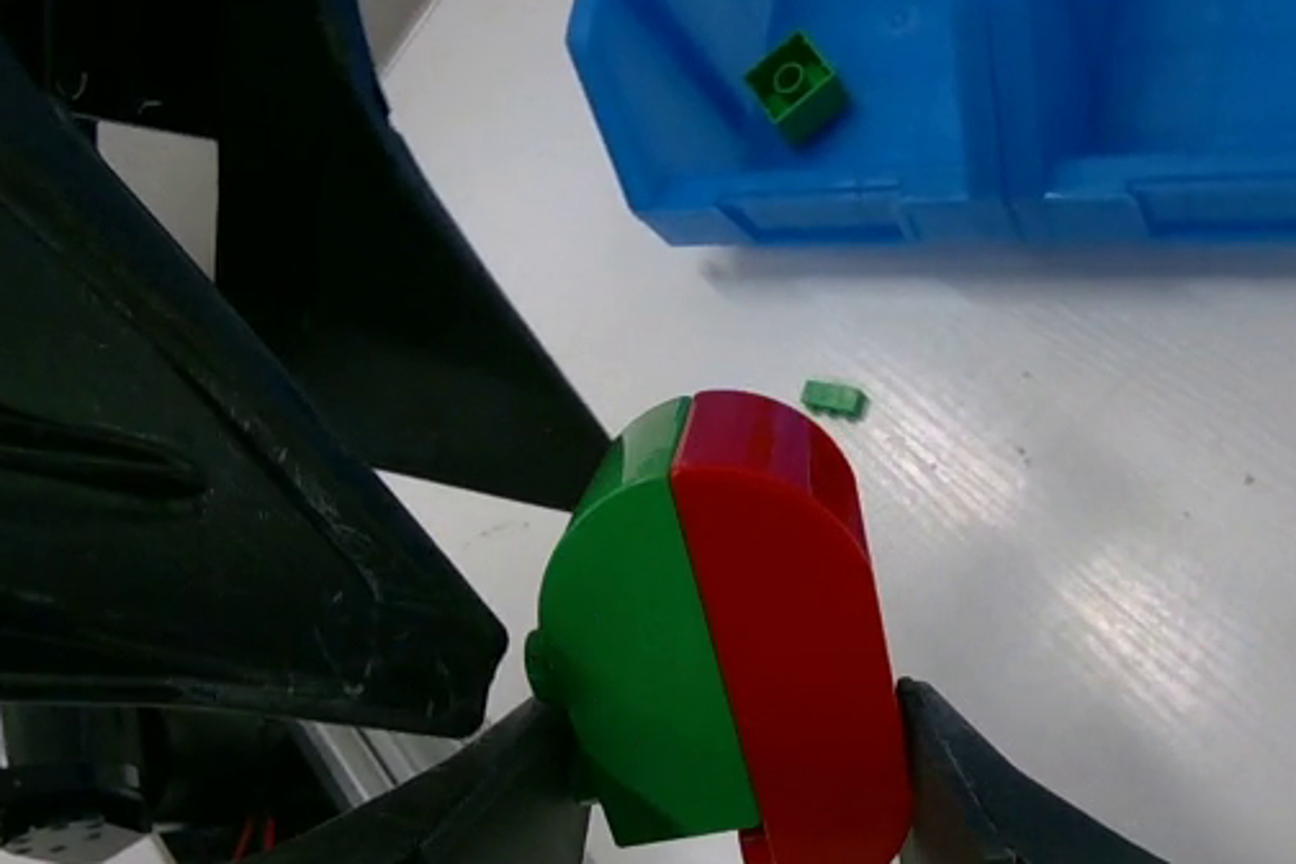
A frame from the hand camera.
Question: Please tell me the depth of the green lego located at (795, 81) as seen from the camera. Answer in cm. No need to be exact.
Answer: 42 cm.

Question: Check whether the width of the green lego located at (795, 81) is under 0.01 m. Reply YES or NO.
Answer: NO.

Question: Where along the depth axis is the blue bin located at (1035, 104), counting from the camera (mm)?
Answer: 309 mm.

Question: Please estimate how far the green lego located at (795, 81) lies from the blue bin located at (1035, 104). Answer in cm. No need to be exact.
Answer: 15 cm.

